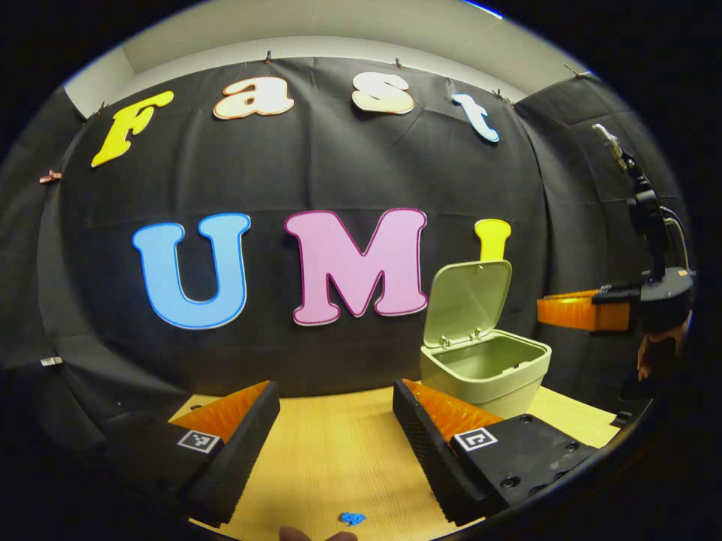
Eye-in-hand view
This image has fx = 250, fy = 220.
Q: Quick sanity check: the surface at <465, 246> more than 30 centimetres out from the camera? Answer yes or no.
A: Yes
Q: What depth would a depth sensor at the camera report for the surface at <358, 261>, in centimeters?
A: I'd estimate 57.2 centimetres.
Q: How far is it from the pale green desktop garbage bin at <484, 372> over to the wooden tabletop at <330, 451>, in centimeters?
A: About 40.5 centimetres, straight-line.
Q: What's the camera's distance to the pale green desktop garbage bin at <484, 372>, in centimeters?
A: The camera is 45.9 centimetres from the pale green desktop garbage bin at <484, 372>.
